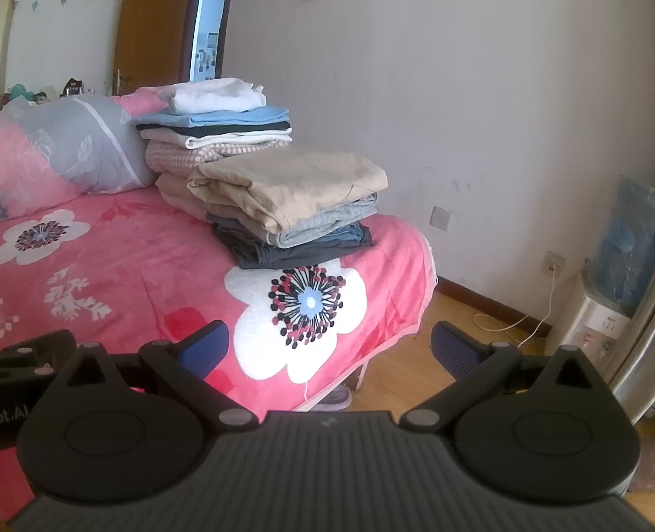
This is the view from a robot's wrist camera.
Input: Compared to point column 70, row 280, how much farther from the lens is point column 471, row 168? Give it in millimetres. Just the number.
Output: 756
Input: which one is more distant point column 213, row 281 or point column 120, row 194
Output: point column 120, row 194
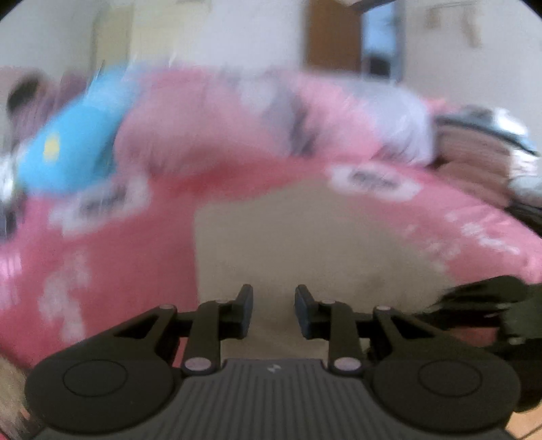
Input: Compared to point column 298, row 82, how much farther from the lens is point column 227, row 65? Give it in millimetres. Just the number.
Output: 1457
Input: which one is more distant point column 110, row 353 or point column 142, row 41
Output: point column 142, row 41
